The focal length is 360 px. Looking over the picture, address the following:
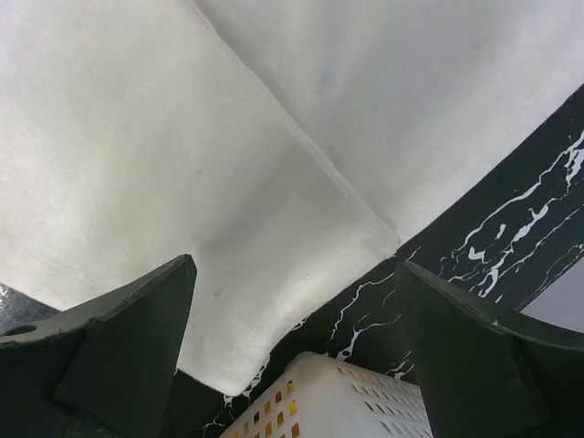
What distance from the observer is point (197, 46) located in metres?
0.12

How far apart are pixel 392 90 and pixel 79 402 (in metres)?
0.15

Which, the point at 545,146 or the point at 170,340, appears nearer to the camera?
the point at 170,340

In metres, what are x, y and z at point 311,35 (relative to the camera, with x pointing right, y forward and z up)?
(0.006, 0.132, 0.070)

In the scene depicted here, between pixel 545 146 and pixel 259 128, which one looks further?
pixel 545 146

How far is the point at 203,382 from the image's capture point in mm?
206

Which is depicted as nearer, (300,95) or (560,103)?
(300,95)

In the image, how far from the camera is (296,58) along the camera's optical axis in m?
0.14

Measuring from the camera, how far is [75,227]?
0.14 m

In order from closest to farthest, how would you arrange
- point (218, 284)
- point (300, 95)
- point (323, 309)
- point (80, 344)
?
point (80, 344), point (300, 95), point (218, 284), point (323, 309)

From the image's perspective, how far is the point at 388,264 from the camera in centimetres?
20.8

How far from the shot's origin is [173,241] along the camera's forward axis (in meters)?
0.16

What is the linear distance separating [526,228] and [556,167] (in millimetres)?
42

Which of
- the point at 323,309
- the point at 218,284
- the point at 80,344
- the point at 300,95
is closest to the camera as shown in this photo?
the point at 80,344

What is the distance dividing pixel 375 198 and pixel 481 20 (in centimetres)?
8.8

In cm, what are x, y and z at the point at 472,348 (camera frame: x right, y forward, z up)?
(4.2, 8.5, -3.0)

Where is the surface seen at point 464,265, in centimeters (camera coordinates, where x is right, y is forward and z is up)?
(10.8, 22.9, -2.7)

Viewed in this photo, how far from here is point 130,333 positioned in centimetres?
9.4

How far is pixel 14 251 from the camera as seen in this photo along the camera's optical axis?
0.14 meters

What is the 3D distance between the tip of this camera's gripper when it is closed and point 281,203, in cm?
3.4

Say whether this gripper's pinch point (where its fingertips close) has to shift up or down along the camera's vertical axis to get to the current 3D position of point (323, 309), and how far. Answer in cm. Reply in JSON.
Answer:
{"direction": "down", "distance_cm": 3.2}

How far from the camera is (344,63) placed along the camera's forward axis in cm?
14.1

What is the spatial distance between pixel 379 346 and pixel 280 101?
0.18 meters

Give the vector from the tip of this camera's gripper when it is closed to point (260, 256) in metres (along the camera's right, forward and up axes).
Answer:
(-0.016, 0.030, 0.002)

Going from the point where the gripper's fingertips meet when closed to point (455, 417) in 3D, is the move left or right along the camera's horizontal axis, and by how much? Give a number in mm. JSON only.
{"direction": "right", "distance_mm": 44}

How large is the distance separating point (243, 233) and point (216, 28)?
86mm

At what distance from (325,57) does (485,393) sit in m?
0.12
